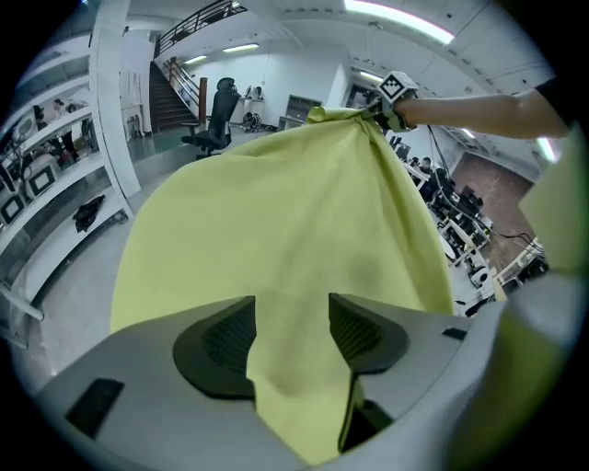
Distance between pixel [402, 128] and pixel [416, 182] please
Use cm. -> 307
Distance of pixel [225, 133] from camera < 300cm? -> Yes
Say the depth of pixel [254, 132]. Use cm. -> 263
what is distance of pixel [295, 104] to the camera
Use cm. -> 268
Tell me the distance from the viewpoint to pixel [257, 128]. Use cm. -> 277
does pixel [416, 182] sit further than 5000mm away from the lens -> No
